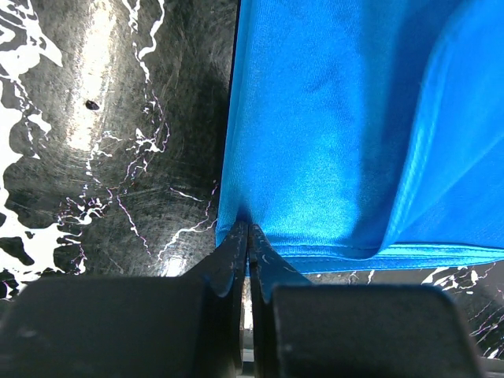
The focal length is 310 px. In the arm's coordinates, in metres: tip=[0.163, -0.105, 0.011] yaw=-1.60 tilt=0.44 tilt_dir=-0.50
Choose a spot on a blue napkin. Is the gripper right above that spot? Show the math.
Blue napkin: at (365, 155)
Spot straight below the gripper: (247, 227)
Gap right in the image ≈ 0.056 m
Gap up in the image ≈ 0.035 m
Image right, in the arm's axes = (cos(yaw), sin(yaw)) = (cos(-1.60), sin(-1.60)) = (-0.029, -1.000)
Image up, in the arm's axes = (-sin(yaw), cos(yaw)) = (1.000, -0.029)
Move = gap right × image right + gap up × image up = 0.056 × (-0.029, -1.000) + 0.035 × (1.000, -0.029) = (0.033, -0.057) m
Target = tip + move = (0.163, -0.105) + (0.033, -0.057) = (0.196, -0.162) m
Distance to move = √(0.033² + (-0.057)²) = 0.066 m
Lined up (within 0.02 m)? 0.066 ≥ 0.02, so no
